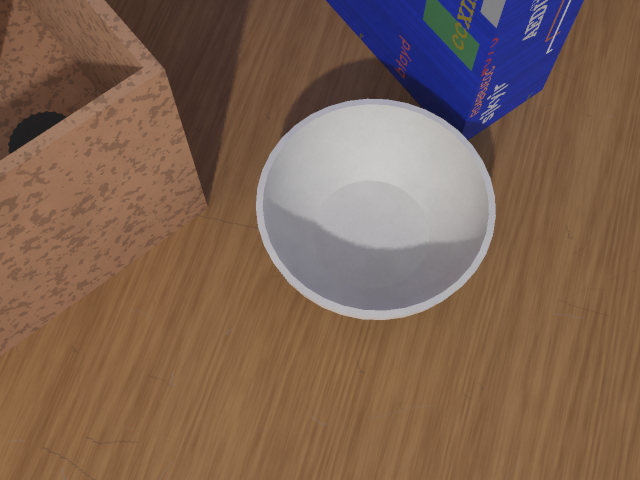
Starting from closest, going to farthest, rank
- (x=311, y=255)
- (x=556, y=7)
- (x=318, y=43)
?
(x=556, y=7)
(x=311, y=255)
(x=318, y=43)

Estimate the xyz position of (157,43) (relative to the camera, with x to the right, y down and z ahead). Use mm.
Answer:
(-86, -104, 435)

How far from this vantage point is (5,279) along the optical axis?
324 mm

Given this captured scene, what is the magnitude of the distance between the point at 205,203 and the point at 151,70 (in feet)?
0.373

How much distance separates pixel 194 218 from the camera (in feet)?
1.304

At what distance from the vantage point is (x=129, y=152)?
0.314 meters

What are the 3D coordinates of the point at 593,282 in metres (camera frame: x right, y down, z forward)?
(0.129, 0.020, 0.385)

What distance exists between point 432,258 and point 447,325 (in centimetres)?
3.2

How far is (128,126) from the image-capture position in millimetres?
300

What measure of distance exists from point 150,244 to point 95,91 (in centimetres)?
9.2

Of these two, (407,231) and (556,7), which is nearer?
(556,7)

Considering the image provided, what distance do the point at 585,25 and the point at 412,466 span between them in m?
0.251

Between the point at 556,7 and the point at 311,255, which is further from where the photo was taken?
the point at 311,255

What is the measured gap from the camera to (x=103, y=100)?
283 millimetres

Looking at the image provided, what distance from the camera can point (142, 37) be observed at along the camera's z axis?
0.436m

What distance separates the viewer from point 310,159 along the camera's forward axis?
0.387 m

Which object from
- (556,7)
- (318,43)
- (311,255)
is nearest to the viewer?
(556,7)

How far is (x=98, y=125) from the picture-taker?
0.287 meters

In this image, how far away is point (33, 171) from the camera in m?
0.282

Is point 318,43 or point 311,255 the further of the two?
point 318,43

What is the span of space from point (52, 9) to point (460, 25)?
18.6cm

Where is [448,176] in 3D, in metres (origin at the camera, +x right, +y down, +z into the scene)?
(0.060, -0.030, 0.384)

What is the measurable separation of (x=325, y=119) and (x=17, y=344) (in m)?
0.175
